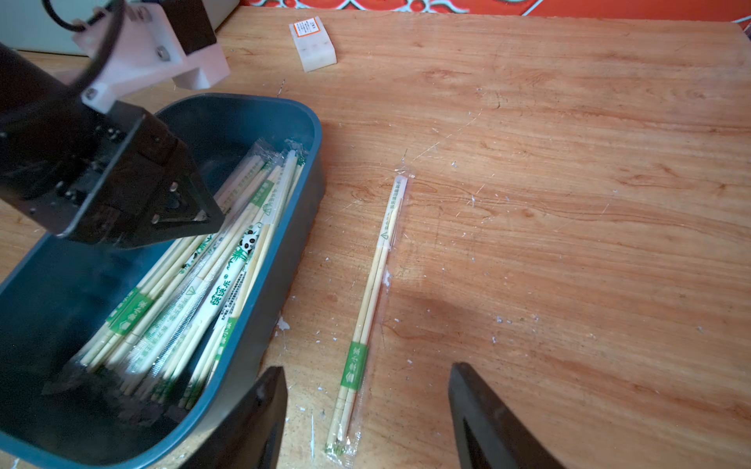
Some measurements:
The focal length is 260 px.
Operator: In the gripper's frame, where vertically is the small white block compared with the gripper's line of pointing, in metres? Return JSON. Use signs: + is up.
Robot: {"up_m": 0.145}
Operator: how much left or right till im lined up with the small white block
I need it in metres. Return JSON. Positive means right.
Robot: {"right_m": -0.084}
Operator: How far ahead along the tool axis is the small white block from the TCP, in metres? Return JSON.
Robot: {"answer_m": 0.380}
